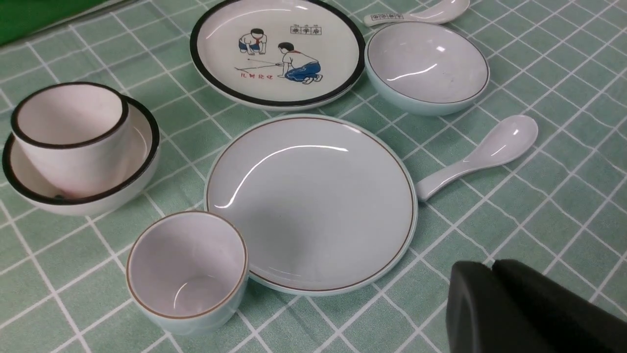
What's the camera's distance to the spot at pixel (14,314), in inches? 12.5 in
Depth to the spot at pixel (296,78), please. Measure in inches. 18.8 in
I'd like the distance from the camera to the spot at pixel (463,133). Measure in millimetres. 463 mm
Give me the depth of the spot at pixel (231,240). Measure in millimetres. 301 mm
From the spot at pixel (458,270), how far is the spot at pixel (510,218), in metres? 0.327 m
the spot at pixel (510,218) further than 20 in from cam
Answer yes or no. No
